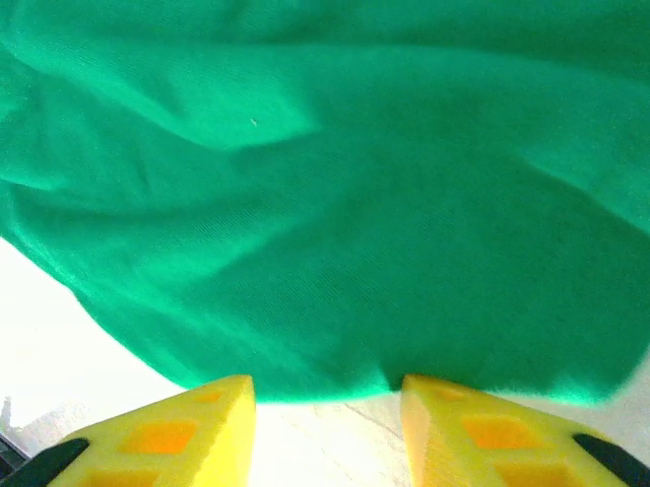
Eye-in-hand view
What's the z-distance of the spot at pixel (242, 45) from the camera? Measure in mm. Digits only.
93
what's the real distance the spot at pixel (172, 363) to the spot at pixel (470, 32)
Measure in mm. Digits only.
135
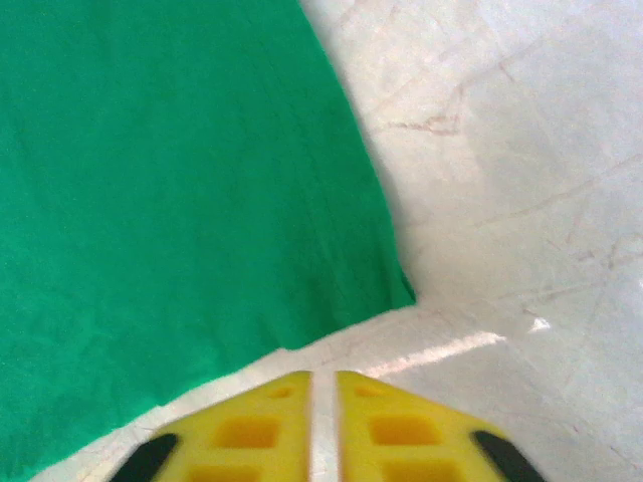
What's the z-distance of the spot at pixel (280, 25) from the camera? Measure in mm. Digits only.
101
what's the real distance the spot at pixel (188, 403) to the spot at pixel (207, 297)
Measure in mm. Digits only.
59
